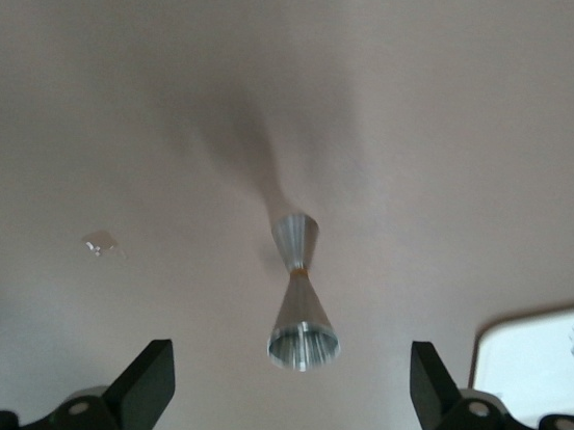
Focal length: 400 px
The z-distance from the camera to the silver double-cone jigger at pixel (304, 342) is 10 inches.
